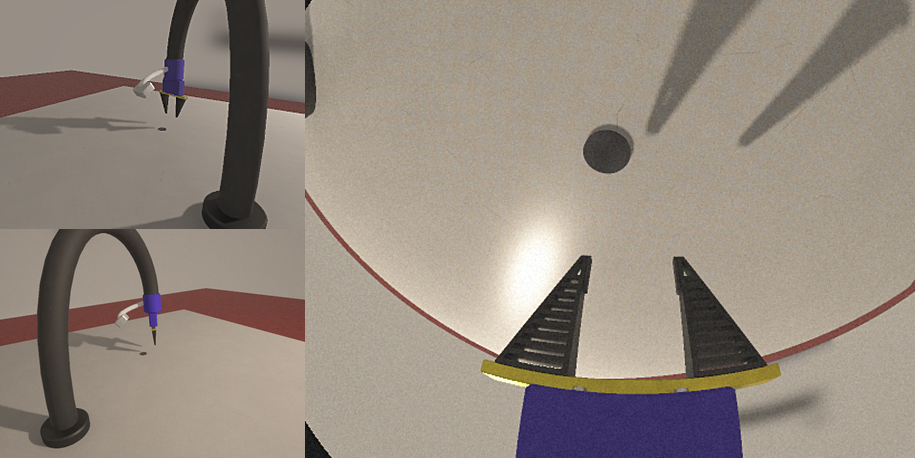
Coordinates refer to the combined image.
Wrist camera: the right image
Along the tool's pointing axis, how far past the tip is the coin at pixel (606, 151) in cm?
Looks like 3.2 centimetres.
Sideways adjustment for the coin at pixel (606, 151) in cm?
It's 1.3 centimetres left.
